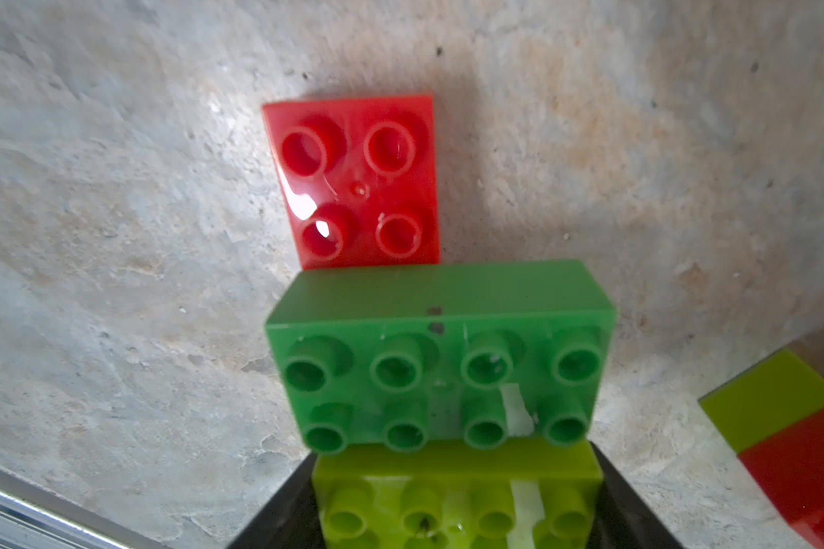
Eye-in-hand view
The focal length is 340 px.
With 2 centimeters more along my pointing direction, would I still be short of the red brick?
Answer: No
side-to-side offset of the red brick from fingertips
No need to be exact.
Answer: 2 centimeters to the left
